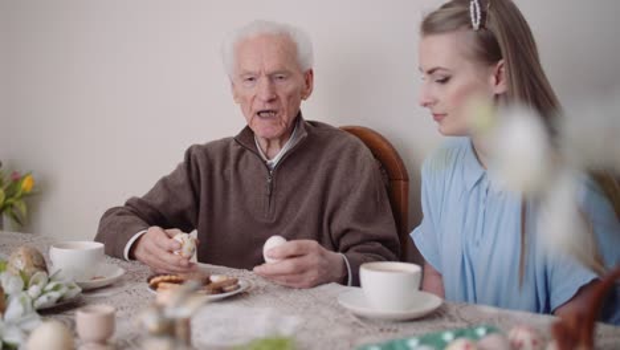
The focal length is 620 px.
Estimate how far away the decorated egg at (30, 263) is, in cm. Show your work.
Opposite edges: (7, 263), (46, 263)
Physical span ~ 6.7 cm
Apparent span = 46 - 7 = 39 px
Depth = focal length * physical span / apparent span = 620 * 6.7 / 39 = 106.5 cm
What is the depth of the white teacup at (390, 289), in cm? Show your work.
Opposite edges: (360, 286), (420, 286)
Physical span ~ 9.1 cm
Apparent span = 420 - 360 = 60 px
Depth = focal length * physical span / apparent span = 620 * 9.1 / 60 = 94.0 cm
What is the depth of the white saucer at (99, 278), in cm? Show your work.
Opposite edges: (84, 290), (118, 264)
Physical span ~ 8.3 cm
Apparent span = sqrt((118 - 84)**2 + (290 - 264)**2) = 43 px
Depth = focal length * physical span / apparent span = 620 * 8.3 / 43 = 119.7 cm
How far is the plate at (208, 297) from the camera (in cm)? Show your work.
Opposite edges: (149, 292), (248, 285)
Physical span ~ 17.8 cm
Apparent span = sqrt((248 - 149)**2 + (292 - 285)**2) = 99 px
Depth = focal length * physical span / apparent span = 620 * 17.8 / 99 = 111.5 cm
